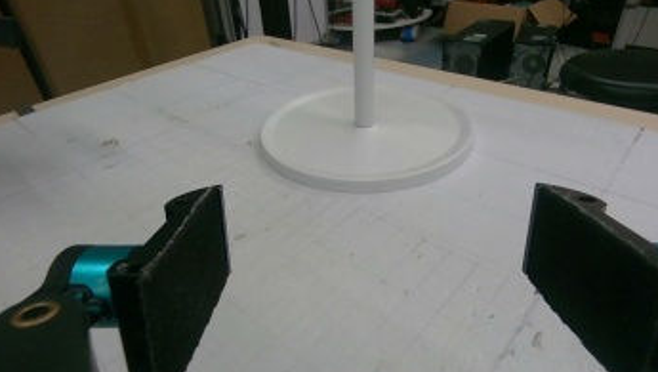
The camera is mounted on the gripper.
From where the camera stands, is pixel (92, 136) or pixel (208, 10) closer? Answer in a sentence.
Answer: It looks like pixel (92, 136) is nearer.
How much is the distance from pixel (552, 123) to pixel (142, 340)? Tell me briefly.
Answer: Somewhere around 43.9 cm.
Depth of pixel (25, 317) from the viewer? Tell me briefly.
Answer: 6.1 cm or so.
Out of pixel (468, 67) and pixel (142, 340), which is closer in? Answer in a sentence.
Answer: The nearer one is pixel (142, 340).
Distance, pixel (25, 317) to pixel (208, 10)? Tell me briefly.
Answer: Estimated: 239.2 cm.
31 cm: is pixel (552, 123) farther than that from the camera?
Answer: yes
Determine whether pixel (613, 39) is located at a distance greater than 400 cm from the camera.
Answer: no
